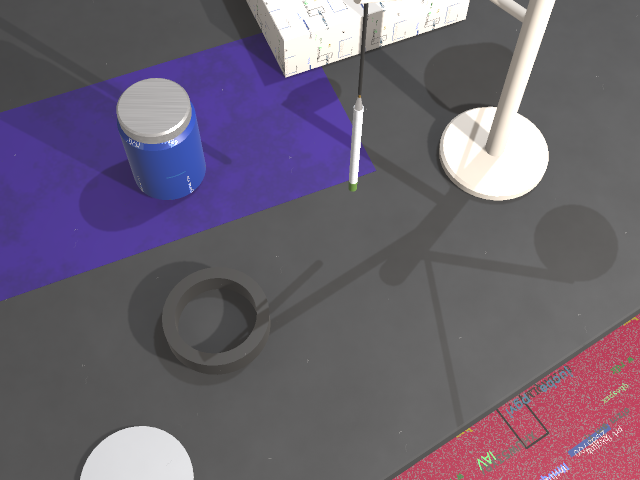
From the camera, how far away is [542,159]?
0.898 meters

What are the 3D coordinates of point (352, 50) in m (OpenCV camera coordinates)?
(0.037, -0.213, 0.971)

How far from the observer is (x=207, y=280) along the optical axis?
0.820 meters

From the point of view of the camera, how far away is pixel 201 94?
0.952 m

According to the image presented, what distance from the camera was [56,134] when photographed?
925mm

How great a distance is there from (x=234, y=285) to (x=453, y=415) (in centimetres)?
23.7

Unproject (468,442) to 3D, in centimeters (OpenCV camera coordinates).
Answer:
(23.8, 32.4, 138.3)

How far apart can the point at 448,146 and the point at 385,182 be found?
3.02 inches

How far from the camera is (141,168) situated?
83.6 cm

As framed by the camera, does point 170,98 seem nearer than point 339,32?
Yes

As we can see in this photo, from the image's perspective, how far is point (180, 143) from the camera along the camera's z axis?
2.653ft

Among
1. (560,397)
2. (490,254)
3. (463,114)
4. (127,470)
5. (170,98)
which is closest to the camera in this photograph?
(127,470)

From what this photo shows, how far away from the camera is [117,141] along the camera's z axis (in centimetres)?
92.1

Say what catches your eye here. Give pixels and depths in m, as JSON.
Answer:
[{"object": "jar", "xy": [161, 138], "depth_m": 0.793}]

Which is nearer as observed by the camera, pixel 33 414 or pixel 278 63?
pixel 33 414

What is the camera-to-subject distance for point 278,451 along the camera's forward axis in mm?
764

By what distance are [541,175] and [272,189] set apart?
27.8 centimetres

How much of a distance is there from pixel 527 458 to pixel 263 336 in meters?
0.741
